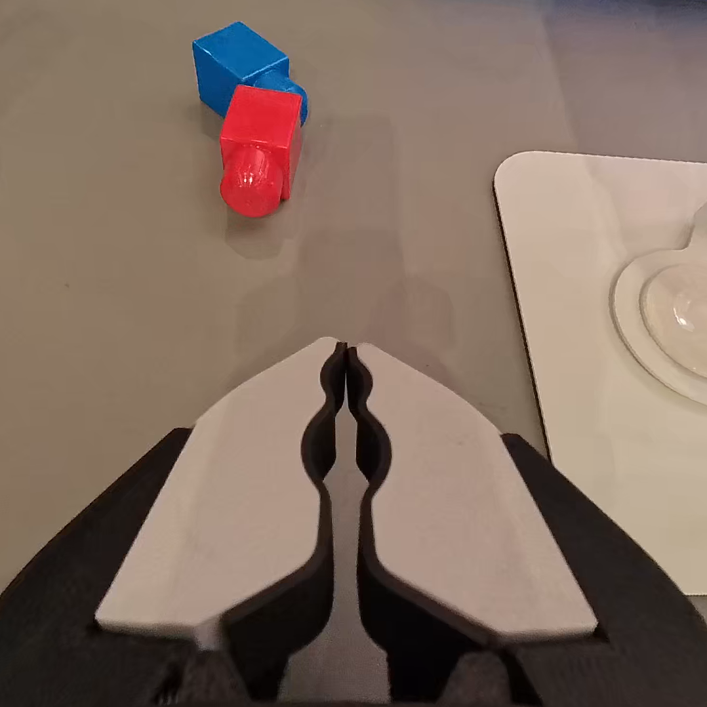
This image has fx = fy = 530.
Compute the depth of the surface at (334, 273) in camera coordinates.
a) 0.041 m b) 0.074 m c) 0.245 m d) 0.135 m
c
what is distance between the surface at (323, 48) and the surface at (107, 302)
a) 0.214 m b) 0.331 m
a
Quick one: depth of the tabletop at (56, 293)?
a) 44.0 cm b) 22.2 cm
b
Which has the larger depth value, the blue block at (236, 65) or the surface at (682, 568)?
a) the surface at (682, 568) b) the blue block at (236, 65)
b
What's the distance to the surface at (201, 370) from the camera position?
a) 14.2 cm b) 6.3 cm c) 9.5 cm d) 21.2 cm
d
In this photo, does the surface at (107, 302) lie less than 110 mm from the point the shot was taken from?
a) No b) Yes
a
